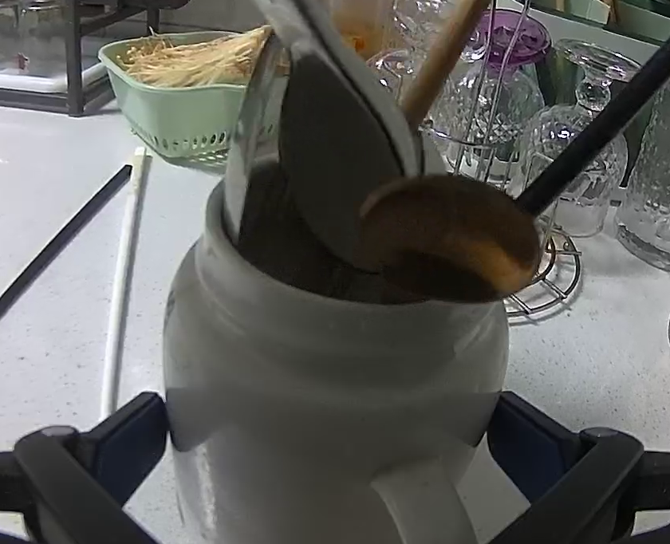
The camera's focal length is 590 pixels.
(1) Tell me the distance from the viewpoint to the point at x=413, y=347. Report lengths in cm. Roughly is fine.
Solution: Approximately 10 centimetres.
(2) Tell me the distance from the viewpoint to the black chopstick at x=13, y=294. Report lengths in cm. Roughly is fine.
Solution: Approximately 27 centimetres.
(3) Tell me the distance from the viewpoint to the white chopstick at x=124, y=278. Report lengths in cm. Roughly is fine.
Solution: Approximately 29 centimetres.
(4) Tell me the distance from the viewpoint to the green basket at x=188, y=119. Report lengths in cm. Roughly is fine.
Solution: Approximately 38 centimetres.
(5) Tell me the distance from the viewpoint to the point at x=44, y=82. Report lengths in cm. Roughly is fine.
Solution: Approximately 45 centimetres.
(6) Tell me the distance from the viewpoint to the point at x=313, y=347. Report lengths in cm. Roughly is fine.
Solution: Approximately 10 centimetres.
